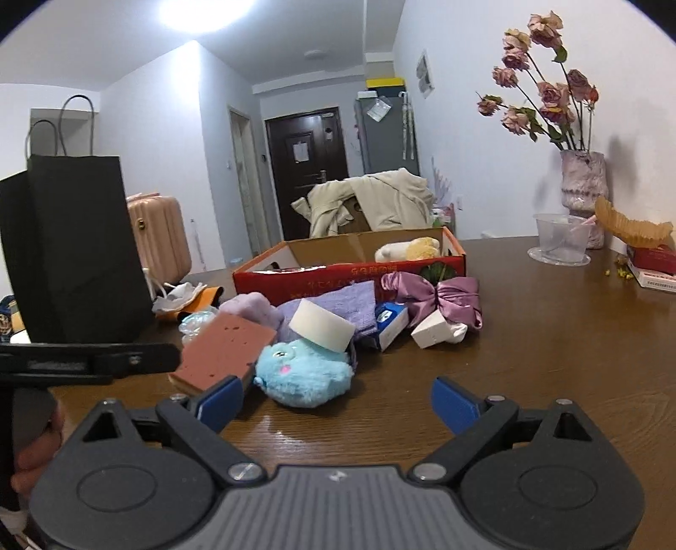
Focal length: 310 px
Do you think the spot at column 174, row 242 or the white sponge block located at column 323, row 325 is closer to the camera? The white sponge block located at column 323, row 325 sits closer.
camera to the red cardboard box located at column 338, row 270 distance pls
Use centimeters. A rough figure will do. 41 centimeters.
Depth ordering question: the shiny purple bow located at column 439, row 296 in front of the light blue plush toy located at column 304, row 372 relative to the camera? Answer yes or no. No
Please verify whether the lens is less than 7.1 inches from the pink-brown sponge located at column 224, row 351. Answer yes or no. No
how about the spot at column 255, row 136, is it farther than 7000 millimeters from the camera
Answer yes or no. No
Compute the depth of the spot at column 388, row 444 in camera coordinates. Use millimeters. I'd estimate 214 millimeters.
